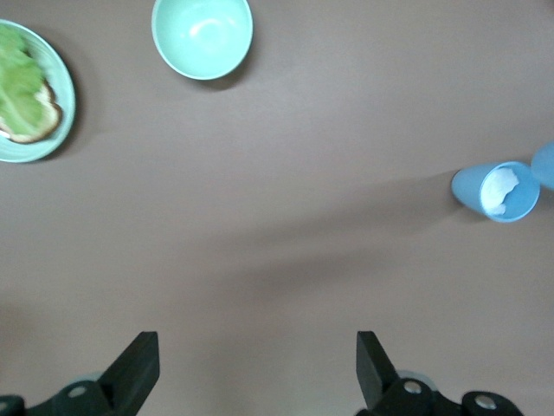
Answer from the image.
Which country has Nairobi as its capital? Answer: Nairobi is the capital of Kenya.
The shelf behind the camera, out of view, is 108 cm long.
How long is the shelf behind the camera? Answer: The shelf is 108 cm long.
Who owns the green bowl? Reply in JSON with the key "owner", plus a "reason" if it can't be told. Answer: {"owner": null, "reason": "The photo can't show who owns the bowl."}
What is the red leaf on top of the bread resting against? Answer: The leaf is green, not red.
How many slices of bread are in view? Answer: One slice
What is the distance between the camera and the grey-blue cup at pixel (502,191), in cm? Digits only. Answer: 46.4
